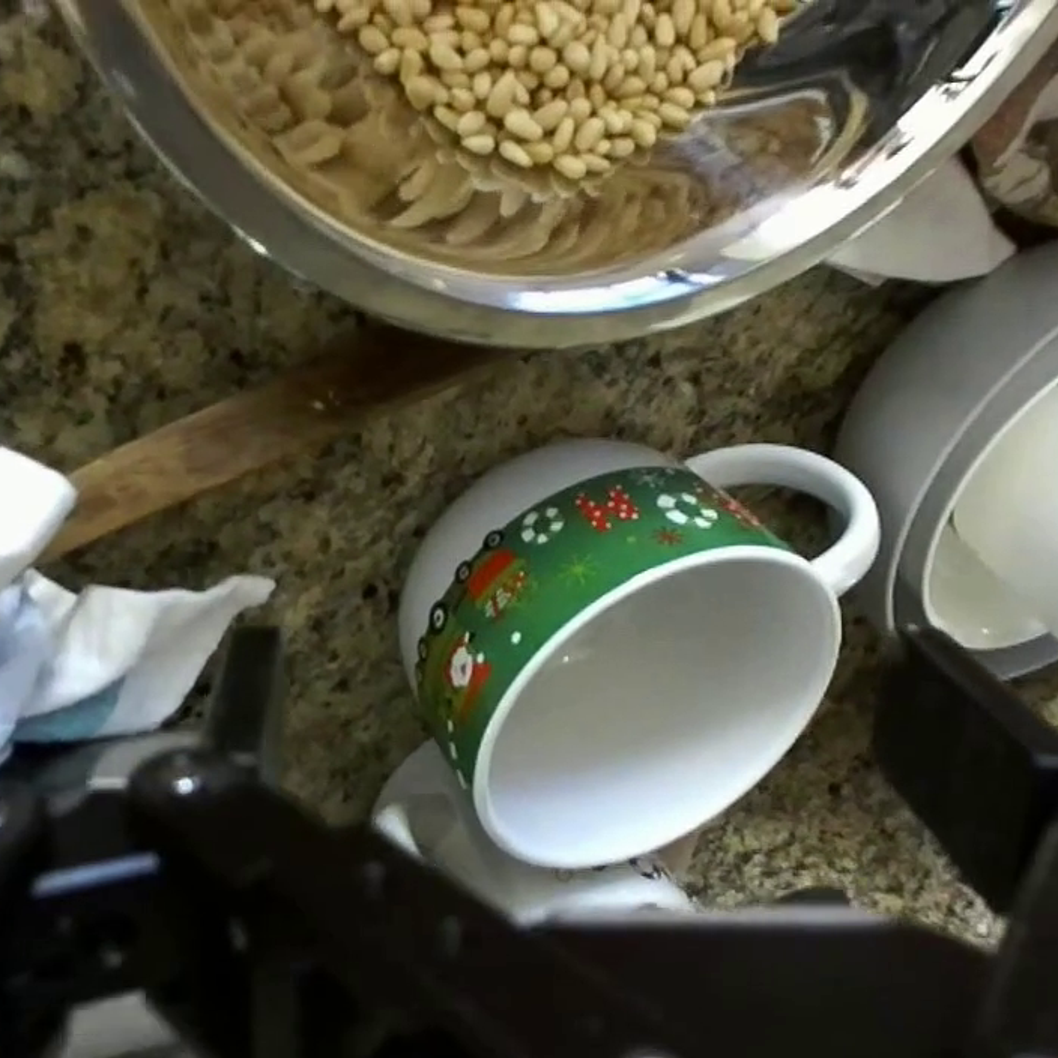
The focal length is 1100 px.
Width across the green mug at <559, 588>, please. Measure in cm. Number only.
12.8

